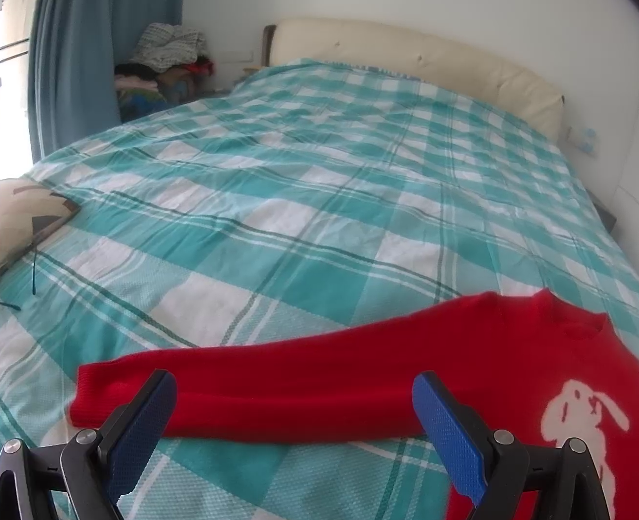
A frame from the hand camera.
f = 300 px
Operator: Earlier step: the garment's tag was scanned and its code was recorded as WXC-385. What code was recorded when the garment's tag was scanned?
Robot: The recorded code was WXC-385.
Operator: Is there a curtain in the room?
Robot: Yes, a blue one.
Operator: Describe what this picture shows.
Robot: A red sweater with a white design lies on a bed with a teal and white plaid cover, with two gripper jaws in the foreground.
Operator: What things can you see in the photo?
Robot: Bed, plaid cover, red sweater, headboard, curtain, cushion, pile of clothes, gripper jaws.
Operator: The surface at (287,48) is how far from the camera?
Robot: about 1.399 meters
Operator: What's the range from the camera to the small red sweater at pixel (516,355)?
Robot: about 0.256 meters
